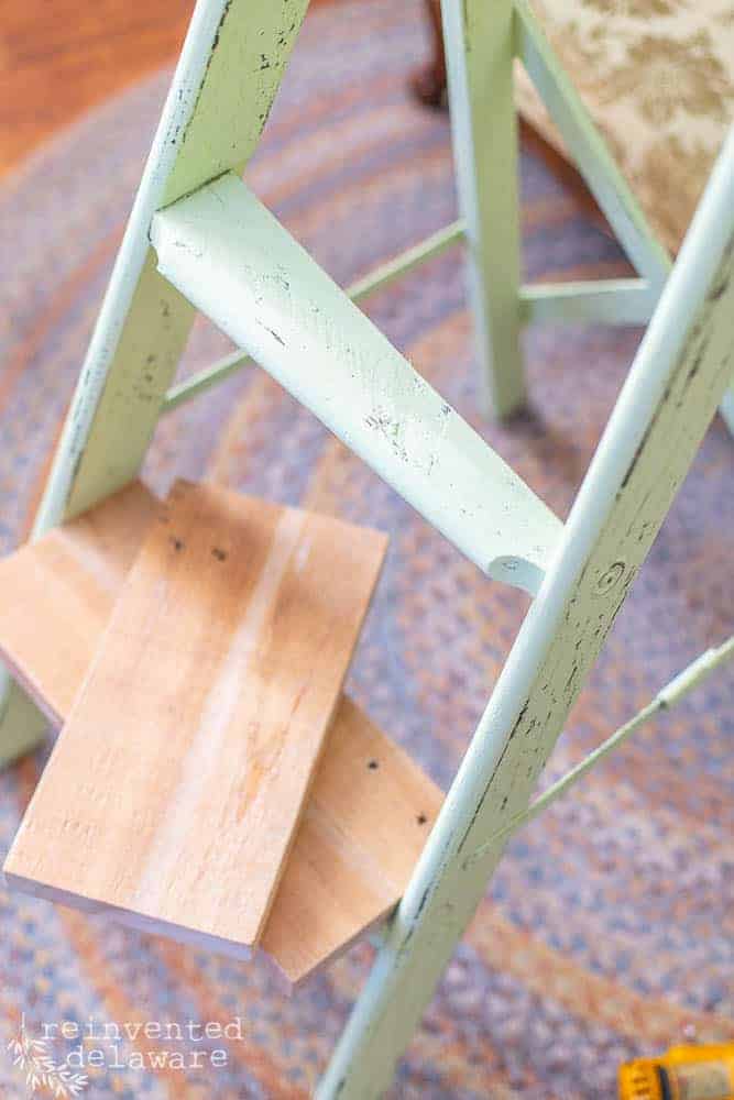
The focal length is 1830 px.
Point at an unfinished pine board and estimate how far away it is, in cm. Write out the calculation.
Position in the image: (349, 845)
Endpoints: (292, 986), (389, 739)
Span in pixels = √((389 − 292)² + (986 − 739)²) = 265 px
Real span ≈ 17.0 cm
Distance from the camera = focal length × real span / span in pixels = 1830 × 17.0 / 265 = 117.4 cm
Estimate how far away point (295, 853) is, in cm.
116.9
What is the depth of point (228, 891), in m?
1.111
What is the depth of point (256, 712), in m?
1.178
